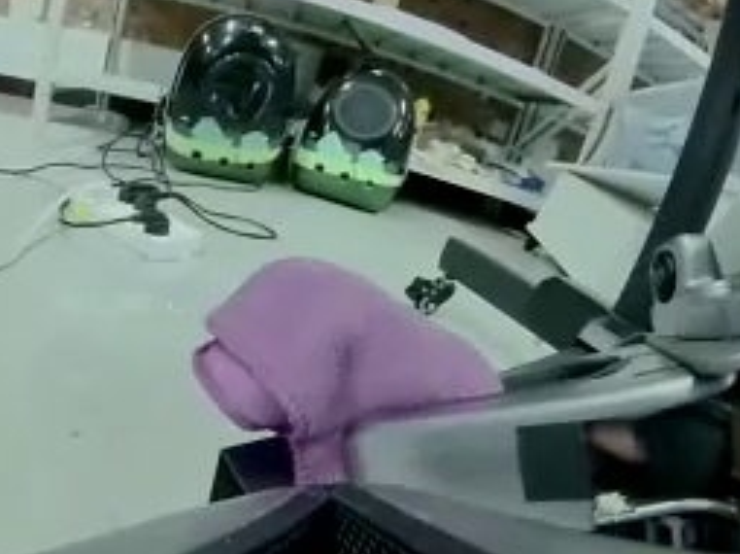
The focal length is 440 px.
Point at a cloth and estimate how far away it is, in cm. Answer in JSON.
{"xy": [316, 357], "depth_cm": 13.1}
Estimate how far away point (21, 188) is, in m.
0.669
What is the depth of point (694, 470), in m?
0.081
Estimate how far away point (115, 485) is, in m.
0.240
